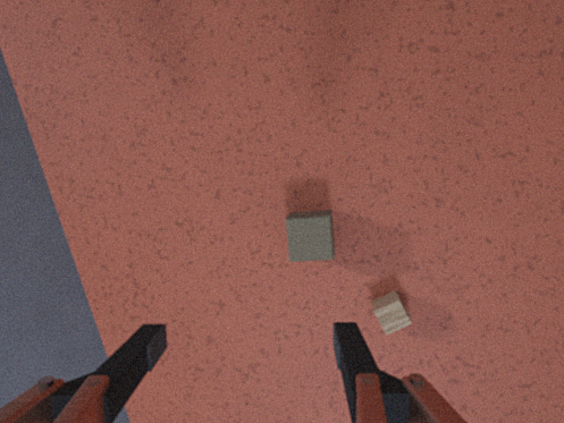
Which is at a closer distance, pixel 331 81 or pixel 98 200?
pixel 331 81

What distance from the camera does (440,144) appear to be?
10.85 inches

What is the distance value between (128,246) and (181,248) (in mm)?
44

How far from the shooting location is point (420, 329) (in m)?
0.295

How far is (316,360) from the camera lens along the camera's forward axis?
0.312m

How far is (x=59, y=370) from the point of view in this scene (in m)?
0.669

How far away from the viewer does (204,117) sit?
0.299 m

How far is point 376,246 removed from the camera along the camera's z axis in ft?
0.958

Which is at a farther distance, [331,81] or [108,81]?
[108,81]

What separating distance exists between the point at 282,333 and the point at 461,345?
0.138 meters

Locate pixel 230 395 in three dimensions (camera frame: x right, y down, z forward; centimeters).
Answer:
(-4.3, 15.5, 32.8)

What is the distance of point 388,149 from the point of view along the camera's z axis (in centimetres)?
28.1

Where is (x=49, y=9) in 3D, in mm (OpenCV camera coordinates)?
(-175, -152, 306)

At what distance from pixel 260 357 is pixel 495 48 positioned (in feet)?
0.937

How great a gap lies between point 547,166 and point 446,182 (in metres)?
0.067

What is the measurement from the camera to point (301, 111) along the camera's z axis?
288 mm

